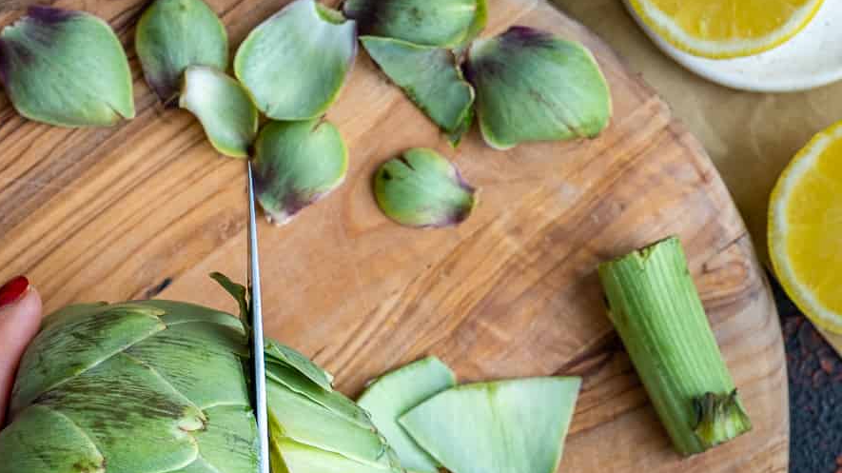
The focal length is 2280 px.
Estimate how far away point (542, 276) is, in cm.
67.4
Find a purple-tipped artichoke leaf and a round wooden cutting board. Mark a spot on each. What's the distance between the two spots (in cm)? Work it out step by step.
Purple-tipped artichoke leaf: pixel (536, 88), depth ≈ 66.4 cm
Round wooden cutting board: pixel (358, 318), depth ≈ 66.8 cm
Offset in the image plane ≈ 8.4 cm
Depth offset = 66.8 - 66.4 = 0.4 cm
Straight-line distance = √(offset in the image plane² + depth offset²) = √(8.4² + 0.4²) = 8.4 cm
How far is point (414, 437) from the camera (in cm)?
66.2
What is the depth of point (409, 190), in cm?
66.4
